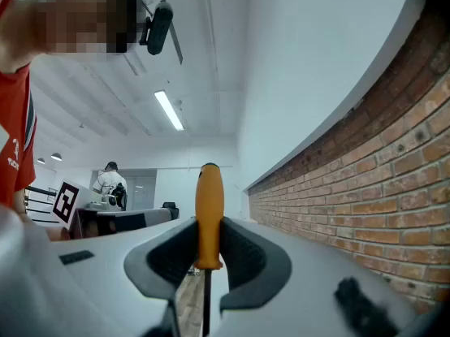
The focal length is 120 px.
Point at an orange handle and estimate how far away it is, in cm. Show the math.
Position in the image: (209, 187)
Opposite edges: (195, 216), (222, 216)
Size in the image = 222 - 195 = 27 px
Physical size ~ 2.4 cm
Depth = focal length * physical size / size in the image = 120 * 2.4 / 27 = 10.7 cm
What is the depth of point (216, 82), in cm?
213.5
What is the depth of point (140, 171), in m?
3.685
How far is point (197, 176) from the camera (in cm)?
336.1
